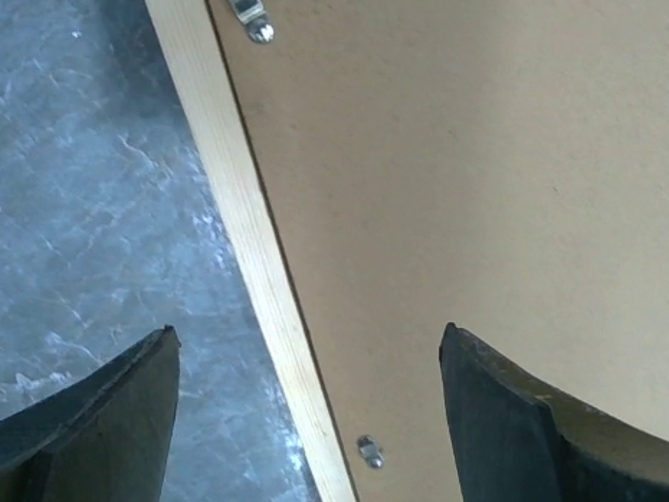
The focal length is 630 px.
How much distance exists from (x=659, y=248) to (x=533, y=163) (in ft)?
0.23

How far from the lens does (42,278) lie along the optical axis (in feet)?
0.73

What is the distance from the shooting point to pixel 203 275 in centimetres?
23.2

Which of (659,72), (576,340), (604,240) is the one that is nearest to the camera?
(659,72)

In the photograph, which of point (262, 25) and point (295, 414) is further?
point (295, 414)

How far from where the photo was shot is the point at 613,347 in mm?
276

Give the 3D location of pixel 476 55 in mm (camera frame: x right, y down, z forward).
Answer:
(45, -63, 202)

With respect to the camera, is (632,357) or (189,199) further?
(632,357)

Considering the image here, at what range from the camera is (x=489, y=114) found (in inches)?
8.39

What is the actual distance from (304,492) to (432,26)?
22.4cm

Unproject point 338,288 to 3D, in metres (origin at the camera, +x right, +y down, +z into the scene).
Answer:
(0.001, 0.015, 0.242)

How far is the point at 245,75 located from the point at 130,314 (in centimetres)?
10.3

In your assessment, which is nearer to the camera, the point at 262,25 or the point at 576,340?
the point at 262,25

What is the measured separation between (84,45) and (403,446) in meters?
0.21

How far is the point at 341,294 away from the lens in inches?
9.61

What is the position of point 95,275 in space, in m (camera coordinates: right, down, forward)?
(-0.087, 0.009, 0.225)

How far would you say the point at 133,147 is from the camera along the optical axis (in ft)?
0.67

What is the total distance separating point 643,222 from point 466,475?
6.20 inches

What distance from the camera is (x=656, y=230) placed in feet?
0.80

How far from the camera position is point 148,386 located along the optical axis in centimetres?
11.9

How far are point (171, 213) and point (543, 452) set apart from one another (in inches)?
6.43

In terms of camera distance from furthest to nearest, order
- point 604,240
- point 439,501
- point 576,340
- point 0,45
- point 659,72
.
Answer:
point 439,501 > point 576,340 > point 604,240 > point 659,72 > point 0,45

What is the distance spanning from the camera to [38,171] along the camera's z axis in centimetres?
20.2
